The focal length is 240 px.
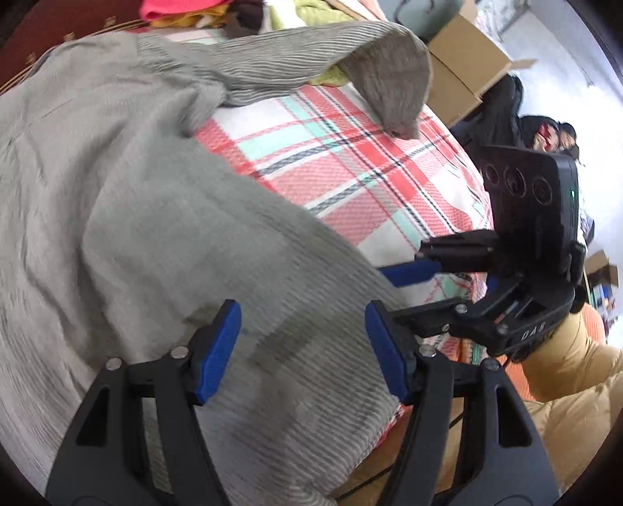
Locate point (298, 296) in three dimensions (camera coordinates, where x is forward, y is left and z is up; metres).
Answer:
(0.140, 0.004, -0.028)

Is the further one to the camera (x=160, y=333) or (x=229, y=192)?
(x=229, y=192)

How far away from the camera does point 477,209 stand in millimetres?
324

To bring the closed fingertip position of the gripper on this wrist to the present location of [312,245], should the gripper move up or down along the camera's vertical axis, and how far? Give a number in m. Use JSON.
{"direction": "up", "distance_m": 0.037}

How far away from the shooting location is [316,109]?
250 mm

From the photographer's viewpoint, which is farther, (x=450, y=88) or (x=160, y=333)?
(x=450, y=88)

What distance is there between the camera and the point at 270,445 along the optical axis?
0.095 meters

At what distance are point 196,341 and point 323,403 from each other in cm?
7.9

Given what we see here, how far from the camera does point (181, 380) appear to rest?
62 mm

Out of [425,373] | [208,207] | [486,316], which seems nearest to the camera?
[425,373]

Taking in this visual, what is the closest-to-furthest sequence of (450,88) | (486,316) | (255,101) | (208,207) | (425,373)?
(425,373) < (486,316) < (208,207) < (255,101) < (450,88)

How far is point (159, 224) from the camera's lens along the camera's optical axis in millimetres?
131

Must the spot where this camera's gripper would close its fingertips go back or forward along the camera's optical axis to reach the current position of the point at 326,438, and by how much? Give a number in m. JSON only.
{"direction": "back", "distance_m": 0.029}

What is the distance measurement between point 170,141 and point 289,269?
14.3 centimetres

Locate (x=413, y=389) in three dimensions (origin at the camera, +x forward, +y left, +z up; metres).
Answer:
(0.063, -0.036, -0.046)

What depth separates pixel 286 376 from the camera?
0.118m

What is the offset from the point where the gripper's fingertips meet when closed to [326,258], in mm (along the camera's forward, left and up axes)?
(21, -14, 29)

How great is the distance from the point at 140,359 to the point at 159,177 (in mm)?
122

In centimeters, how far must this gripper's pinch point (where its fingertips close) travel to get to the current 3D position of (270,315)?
2.0

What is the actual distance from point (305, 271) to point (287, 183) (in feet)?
0.277

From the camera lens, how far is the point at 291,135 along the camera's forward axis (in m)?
0.217

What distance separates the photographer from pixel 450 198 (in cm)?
29.5

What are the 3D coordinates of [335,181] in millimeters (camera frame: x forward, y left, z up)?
(215, -28, 62)

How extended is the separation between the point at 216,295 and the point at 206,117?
0.164 meters

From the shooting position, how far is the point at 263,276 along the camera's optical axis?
14.0 centimetres

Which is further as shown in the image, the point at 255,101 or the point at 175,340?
the point at 255,101

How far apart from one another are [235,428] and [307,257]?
0.365ft
